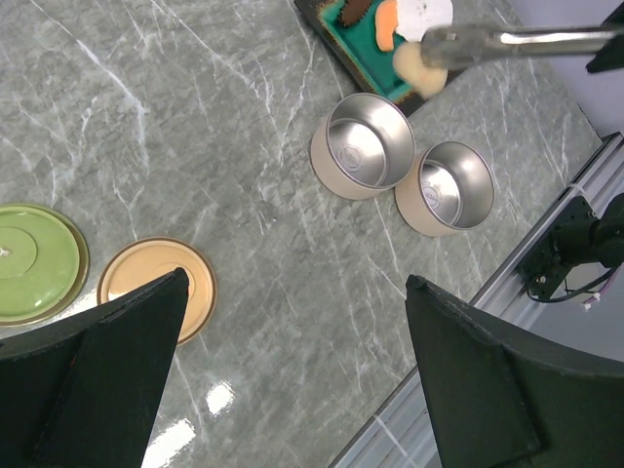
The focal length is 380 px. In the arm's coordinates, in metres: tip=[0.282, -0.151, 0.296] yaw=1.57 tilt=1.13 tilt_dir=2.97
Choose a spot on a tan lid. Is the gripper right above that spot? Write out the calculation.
Tan lid: pixel (146, 258)
Where the gripper would land: (216, 304)
Offset right in the picture ≈ -0.074 m
Offset up in the picture ≈ 0.043 m
Picture right, in the arm's axes = (cos(yaw), sin(yaw)) = (cos(1.57), sin(1.57)) = (0.001, 1.000)
Picture up, in the arm's axes = (-sin(yaw), cos(yaw)) = (-1.000, 0.001)
Move = offset right × picture right + offset up × picture up = -0.074 × (0.001, 1.000) + 0.043 × (-1.000, 0.001) = (-0.043, -0.074) m
New position = tip + move = (0.282, -0.151) + (-0.043, -0.074) = (0.239, -0.225) m
Length of the move = √((-0.043)² + (-0.074)²) = 0.086 m
Lined up (within 0.02 m)? 0.086 ≥ 0.02, so no
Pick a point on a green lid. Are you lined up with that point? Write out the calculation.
Green lid: pixel (40, 257)
Where the gripper would land: (216, 304)
Offset right in the picture ≈ -0.166 m
Offset up in the picture ≈ 0.037 m
Picture right, in the arm's axes = (cos(yaw), sin(yaw)) = (cos(1.57), sin(1.57)) = (0.001, 1.000)
Picture up, in the arm's axes = (-sin(yaw), cos(yaw)) = (-1.000, 0.001)
Move = offset right × picture right + offset up × picture up = -0.166 × (0.001, 1.000) + 0.037 × (-1.000, 0.001) = (-0.037, -0.166) m
New position = tip + move = (0.282, -0.151) + (-0.037, -0.166) = (0.245, -0.317) m
Length of the move = √((-0.037)² + (-0.166)²) = 0.170 m
Lined up (within 0.02 m)? 0.170 ≥ 0.02, so no
